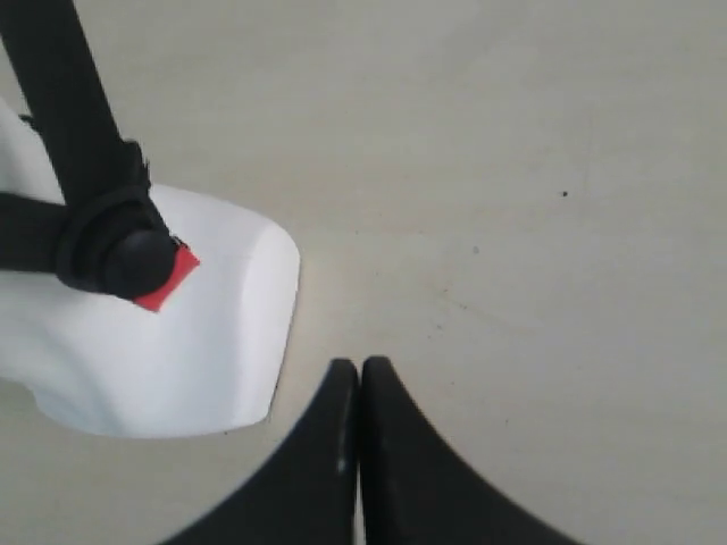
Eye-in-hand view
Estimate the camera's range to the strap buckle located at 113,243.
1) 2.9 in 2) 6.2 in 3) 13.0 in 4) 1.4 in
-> 2
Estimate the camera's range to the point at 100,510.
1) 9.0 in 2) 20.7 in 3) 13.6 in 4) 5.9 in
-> 3
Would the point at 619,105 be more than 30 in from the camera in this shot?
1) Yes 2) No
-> 2
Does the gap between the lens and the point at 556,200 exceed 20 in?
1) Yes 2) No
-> 2
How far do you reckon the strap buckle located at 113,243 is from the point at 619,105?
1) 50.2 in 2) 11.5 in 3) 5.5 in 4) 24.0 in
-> 2
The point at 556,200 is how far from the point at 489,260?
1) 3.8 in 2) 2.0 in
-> 2
